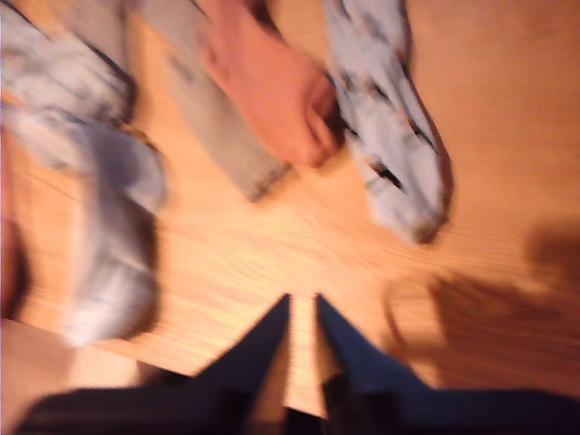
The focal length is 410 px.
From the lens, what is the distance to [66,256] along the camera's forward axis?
0.34 metres

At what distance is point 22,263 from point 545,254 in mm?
395

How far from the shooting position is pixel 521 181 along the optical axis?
0.27m

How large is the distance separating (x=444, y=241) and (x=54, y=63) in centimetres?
39.3

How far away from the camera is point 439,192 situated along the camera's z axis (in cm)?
25.6

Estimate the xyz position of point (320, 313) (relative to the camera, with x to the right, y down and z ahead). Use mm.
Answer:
(7, 26, 114)

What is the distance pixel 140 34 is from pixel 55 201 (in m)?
0.17

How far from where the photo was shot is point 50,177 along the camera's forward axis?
1.212 feet

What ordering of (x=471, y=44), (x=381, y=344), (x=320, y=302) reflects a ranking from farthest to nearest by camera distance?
(x=471, y=44) > (x=381, y=344) > (x=320, y=302)

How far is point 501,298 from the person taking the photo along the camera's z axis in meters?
0.25

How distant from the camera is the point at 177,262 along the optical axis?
1.024 ft

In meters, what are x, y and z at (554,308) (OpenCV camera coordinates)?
(0.150, 0.052, 0.240)

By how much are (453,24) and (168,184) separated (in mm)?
254

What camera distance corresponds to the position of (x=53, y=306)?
0.33 m

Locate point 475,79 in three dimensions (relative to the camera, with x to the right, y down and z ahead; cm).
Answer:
(12.8, -10.0, 29.4)

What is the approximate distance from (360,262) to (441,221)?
6.0 cm

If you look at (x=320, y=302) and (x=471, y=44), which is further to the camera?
(x=471, y=44)

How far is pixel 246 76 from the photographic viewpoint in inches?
12.08

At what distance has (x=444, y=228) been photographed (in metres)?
0.27

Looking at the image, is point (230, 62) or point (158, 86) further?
point (158, 86)

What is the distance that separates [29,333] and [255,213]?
0.673 feet

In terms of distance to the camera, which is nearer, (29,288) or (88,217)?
(88,217)

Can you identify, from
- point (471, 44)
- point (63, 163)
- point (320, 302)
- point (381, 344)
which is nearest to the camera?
point (320, 302)
